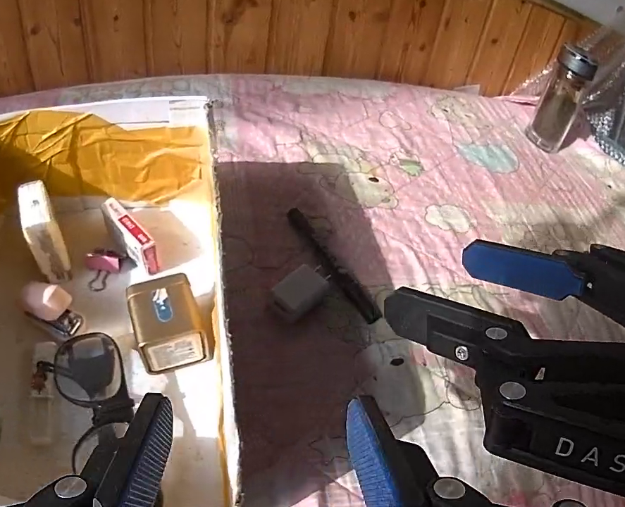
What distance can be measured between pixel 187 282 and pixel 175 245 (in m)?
0.09

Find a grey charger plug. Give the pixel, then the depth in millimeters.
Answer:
[298, 296], 336 millimeters

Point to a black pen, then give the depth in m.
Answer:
[333,265], 0.376 m

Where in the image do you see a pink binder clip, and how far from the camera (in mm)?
(104, 262), 334 mm

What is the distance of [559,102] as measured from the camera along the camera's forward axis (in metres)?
0.60

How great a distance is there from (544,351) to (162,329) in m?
0.23

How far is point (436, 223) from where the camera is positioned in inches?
17.95

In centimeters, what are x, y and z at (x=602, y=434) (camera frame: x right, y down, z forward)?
(6.5, 3.7, 7.3)

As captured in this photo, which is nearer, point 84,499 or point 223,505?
point 84,499

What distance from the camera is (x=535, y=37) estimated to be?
66.7cm

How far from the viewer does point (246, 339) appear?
1.060ft

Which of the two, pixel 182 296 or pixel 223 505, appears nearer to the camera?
pixel 223 505

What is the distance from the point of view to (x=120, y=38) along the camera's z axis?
52.7 cm

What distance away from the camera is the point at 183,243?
0.37 metres

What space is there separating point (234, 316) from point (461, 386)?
192mm

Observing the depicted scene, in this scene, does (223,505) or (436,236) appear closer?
(223,505)

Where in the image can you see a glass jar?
(562, 107)

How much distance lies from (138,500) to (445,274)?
0.37 metres

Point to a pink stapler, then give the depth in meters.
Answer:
(48, 304), 0.263 meters

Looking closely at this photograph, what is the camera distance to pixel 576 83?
0.57 m

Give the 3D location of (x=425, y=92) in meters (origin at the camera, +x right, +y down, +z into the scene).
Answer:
(0.195, -0.272, 0.685)

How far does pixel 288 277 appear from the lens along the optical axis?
0.35 meters

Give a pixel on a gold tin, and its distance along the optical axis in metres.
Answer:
(168, 322), 0.268 metres
